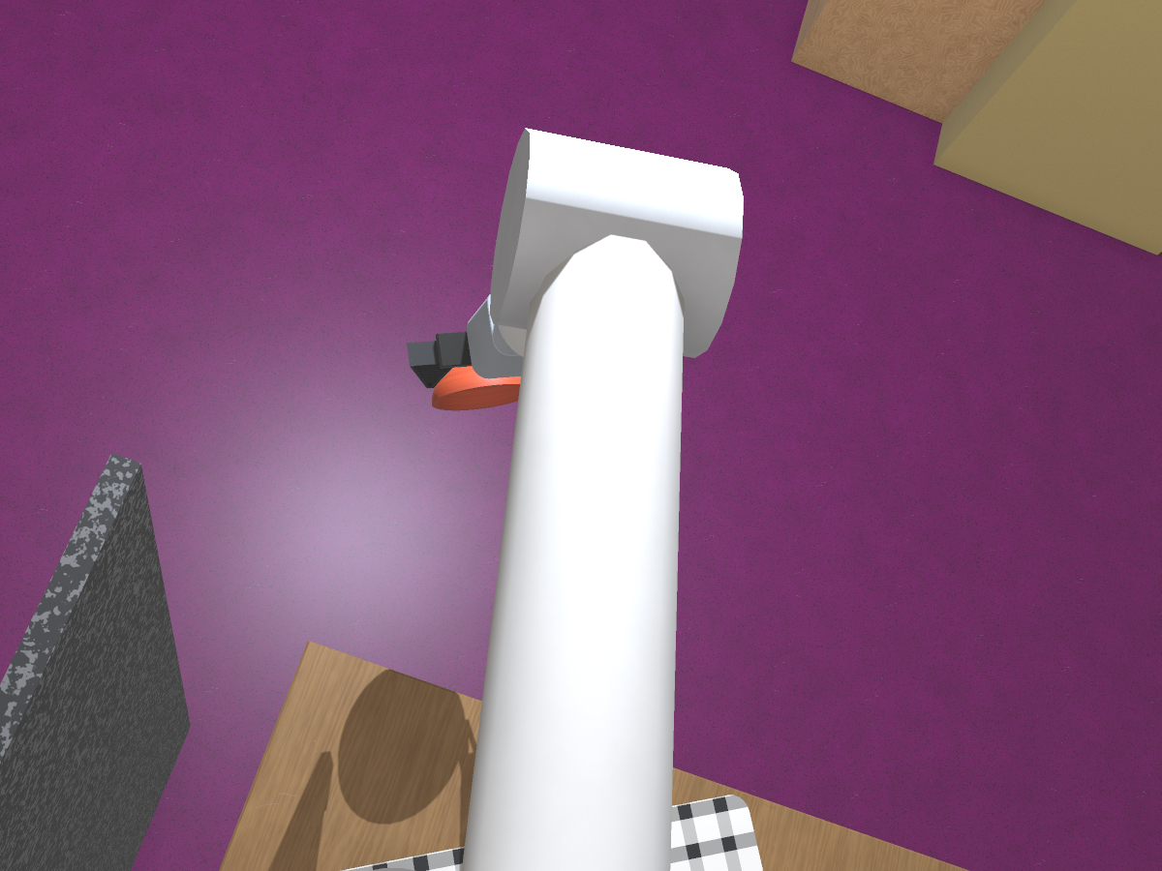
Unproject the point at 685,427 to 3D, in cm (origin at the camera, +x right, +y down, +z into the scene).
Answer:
(17.1, -1.3, 222.3)

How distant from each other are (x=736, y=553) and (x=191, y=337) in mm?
915

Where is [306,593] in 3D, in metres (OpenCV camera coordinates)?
(-0.401, 0.231, 1.982)

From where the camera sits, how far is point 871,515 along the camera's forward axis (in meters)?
2.245

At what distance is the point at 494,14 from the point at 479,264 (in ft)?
1.669

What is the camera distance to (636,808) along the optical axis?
0.525 m

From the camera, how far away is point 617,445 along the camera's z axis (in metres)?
0.624

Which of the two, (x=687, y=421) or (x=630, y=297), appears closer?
(x=630, y=297)

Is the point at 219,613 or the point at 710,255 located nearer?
the point at 710,255

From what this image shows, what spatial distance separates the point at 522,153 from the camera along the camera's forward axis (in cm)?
74.0

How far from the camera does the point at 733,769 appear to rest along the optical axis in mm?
2037

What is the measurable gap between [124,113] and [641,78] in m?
0.896

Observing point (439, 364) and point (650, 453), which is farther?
point (439, 364)

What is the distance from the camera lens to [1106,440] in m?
2.409

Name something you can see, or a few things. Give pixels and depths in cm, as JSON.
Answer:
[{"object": "bowl", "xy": [476, 396], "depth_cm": 107.6}]

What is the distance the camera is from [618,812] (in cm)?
51.8

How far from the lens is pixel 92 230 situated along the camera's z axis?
2.105 metres

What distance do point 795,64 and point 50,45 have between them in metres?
1.312
